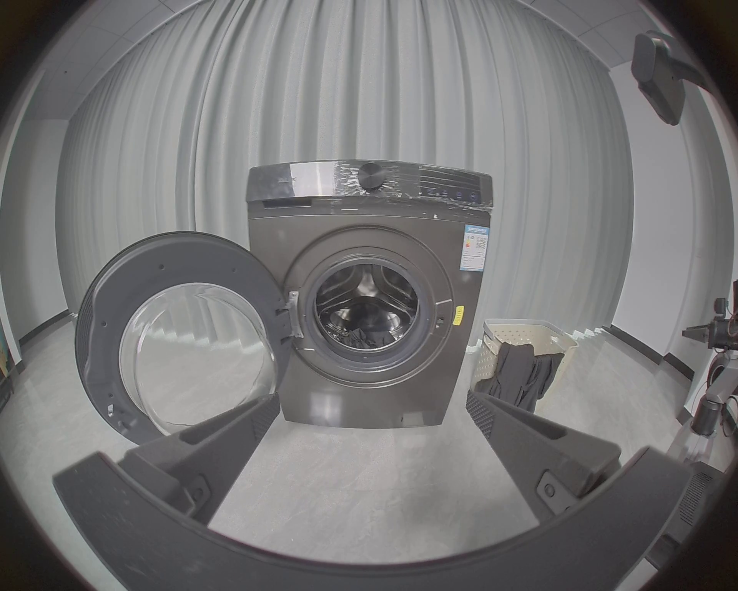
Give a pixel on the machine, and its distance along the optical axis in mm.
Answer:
[369,300], 840 mm

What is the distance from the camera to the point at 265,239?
1.483ft

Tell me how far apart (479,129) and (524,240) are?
715 mm

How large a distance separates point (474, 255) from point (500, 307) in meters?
0.89

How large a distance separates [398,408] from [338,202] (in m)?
0.65

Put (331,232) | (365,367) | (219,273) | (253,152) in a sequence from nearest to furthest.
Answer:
(219,273) → (331,232) → (365,367) → (253,152)

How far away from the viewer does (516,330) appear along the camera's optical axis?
0.80 m

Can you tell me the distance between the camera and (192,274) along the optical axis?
0.28m

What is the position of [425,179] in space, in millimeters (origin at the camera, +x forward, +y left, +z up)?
(405, -131, 260)

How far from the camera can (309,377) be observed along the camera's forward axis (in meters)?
0.58

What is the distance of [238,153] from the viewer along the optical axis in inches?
31.29

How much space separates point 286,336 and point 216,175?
102.1 cm

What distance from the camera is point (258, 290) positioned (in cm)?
39.7

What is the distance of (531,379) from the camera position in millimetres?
572

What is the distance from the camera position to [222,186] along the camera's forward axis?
83.4 cm

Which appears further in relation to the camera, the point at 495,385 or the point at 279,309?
the point at 495,385

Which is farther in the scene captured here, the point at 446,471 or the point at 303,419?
the point at 303,419

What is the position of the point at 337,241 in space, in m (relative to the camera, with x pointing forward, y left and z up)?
(0.463, 0.073, 0.125)
